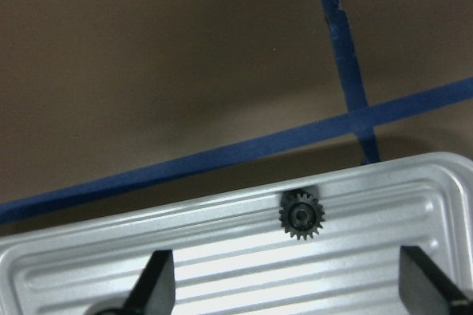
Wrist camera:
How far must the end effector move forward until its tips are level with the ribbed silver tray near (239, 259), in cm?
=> 2.5 cm
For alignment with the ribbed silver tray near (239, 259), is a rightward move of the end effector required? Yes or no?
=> no
